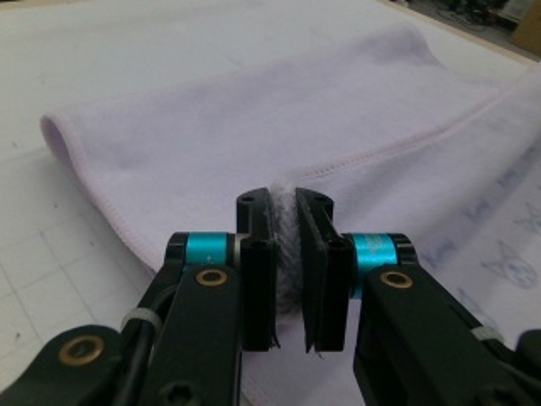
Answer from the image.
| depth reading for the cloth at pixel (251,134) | 9 inches |
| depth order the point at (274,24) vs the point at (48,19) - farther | The point at (274,24) |
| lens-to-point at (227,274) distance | 3 inches |
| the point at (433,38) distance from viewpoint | 18 inches |
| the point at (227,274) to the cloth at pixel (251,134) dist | 7 inches |
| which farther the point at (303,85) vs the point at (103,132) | The point at (303,85) |
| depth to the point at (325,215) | 4 inches |
